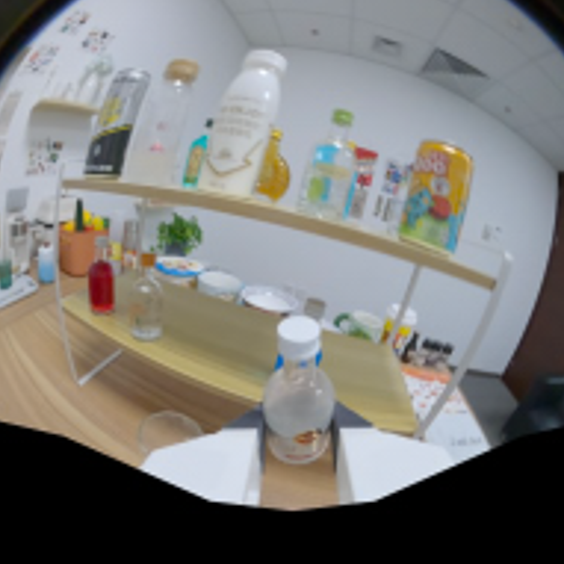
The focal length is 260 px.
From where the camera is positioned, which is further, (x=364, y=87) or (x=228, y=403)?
(x=364, y=87)

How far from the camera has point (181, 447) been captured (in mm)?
75

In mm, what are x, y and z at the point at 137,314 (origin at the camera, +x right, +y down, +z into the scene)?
(-155, 35, 245)

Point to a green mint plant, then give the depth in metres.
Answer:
(181,231), 1.418 metres

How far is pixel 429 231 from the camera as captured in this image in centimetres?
17.1

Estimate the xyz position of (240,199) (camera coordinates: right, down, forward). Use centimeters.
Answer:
(-3.3, -6.5, 19.4)

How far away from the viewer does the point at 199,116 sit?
154.6cm

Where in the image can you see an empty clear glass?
(169, 435)

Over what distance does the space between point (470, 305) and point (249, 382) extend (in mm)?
2390

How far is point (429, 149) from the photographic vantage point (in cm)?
16.0

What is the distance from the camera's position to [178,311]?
346 millimetres

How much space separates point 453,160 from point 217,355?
29.8 centimetres

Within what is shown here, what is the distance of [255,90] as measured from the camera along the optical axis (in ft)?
0.552

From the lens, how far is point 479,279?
6.22 inches

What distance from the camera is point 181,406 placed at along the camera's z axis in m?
0.363

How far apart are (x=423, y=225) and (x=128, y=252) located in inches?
30.84

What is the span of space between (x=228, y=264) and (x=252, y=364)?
1.972 meters

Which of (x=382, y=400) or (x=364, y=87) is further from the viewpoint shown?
(x=364, y=87)

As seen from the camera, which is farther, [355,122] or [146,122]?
[355,122]

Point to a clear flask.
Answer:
(146, 302)

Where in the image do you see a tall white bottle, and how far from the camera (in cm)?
(246,125), 17.8 cm

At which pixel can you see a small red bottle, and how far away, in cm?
(101, 284), 26.1 cm

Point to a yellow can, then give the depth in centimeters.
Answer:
(438, 196), 16.2 centimeters
